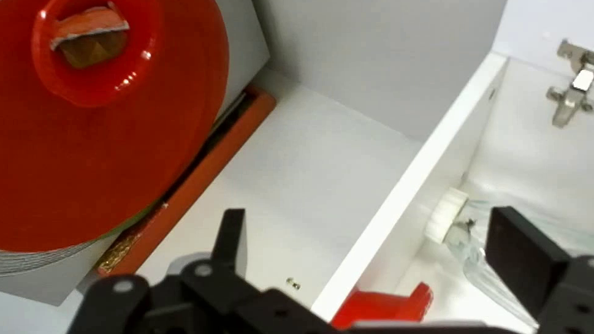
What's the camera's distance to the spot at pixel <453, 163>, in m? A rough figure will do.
0.52 m
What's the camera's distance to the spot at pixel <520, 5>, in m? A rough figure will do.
0.42 m
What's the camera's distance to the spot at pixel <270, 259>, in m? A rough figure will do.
0.73 m
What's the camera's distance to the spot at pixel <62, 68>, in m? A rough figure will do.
0.45 m
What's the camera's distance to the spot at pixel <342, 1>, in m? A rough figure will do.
0.64 m
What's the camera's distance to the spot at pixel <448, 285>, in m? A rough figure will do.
0.65 m
